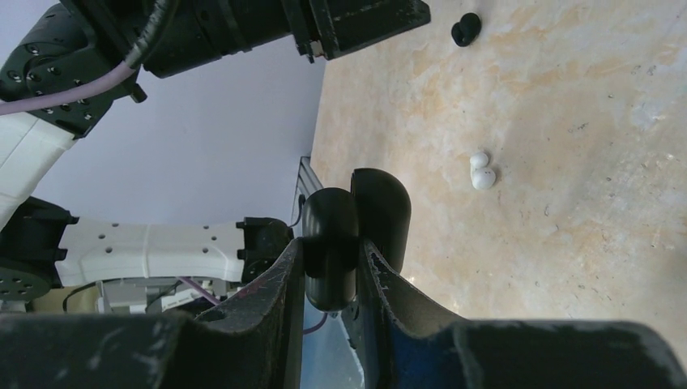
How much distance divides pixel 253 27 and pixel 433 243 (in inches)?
9.13

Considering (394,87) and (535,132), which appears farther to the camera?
(394,87)

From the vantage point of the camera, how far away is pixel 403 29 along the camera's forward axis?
0.256 meters

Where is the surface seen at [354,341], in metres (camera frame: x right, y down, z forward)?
(0.014, 0.193, 0.466)

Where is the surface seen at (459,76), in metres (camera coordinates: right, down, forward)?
(0.098, -0.102, 0.296)

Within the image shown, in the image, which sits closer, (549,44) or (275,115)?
(549,44)

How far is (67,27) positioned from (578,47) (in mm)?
318

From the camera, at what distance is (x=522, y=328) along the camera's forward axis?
0.034m

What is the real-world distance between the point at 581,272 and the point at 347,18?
21.6cm

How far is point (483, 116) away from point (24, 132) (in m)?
0.344

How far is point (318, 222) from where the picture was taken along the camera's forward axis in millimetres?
131

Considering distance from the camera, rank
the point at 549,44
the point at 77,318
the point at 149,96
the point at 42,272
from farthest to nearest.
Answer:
the point at 149,96
the point at 42,272
the point at 549,44
the point at 77,318

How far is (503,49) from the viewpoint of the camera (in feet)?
0.825

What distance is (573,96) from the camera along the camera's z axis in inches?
7.94

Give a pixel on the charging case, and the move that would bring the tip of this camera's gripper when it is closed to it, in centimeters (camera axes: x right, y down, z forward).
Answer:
(344,227), offset (0.4, -0.9, -1.9)

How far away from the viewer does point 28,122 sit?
251 millimetres

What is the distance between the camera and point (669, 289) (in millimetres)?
157

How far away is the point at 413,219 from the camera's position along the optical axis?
35.6 cm
